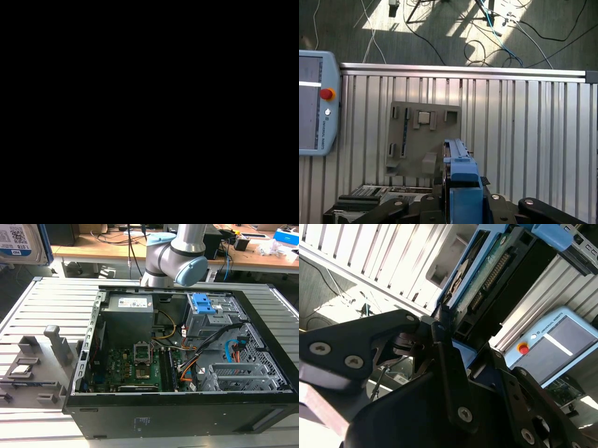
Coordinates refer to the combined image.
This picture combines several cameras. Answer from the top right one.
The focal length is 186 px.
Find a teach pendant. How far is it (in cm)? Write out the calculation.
Pixel: (315, 107)
Endpoints: (320, 51), (320, 155)
Apparent span = 155 − 51 = 104 px
Physical span ≈ 29.5 cm
Distance from the camera = focal length × physical span ÷ apparent span = 186 × 29.5 ÷ 104 = 52.8 cm
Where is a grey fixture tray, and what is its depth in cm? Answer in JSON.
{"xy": [407, 154], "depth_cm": 53.9}
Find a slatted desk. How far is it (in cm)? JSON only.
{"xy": [532, 140], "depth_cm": 55.5}
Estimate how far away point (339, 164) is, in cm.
54.7
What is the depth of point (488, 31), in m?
1.417
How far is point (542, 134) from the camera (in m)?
0.556
